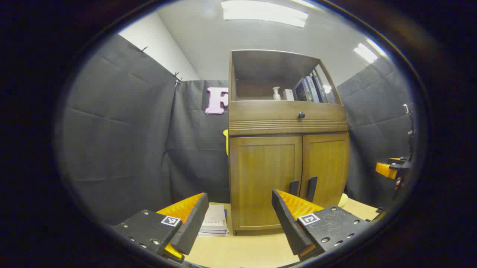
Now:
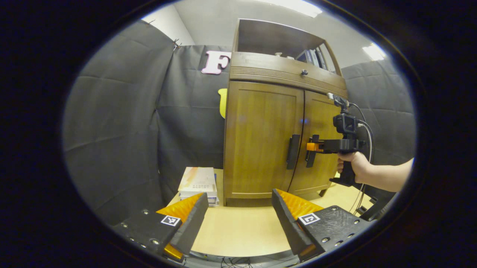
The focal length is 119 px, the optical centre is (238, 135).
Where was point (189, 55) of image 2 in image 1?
[191, 92]
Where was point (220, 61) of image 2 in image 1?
[221, 98]
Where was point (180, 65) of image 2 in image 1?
[184, 105]
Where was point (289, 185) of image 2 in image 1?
hidden
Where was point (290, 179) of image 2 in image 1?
hidden
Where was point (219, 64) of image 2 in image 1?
[221, 102]
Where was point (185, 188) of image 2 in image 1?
hidden
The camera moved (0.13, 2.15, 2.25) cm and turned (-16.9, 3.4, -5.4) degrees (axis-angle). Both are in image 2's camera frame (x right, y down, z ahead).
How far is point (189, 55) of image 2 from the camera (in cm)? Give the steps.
Match in image 1: (191, 92)
Lens distortion: too large to triangulate
Depth by eye ≈ 81.3 cm
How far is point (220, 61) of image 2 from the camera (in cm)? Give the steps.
Match in image 1: (221, 98)
Lens distortion: too large to triangulate
Depth by eye ≈ 88.7 cm
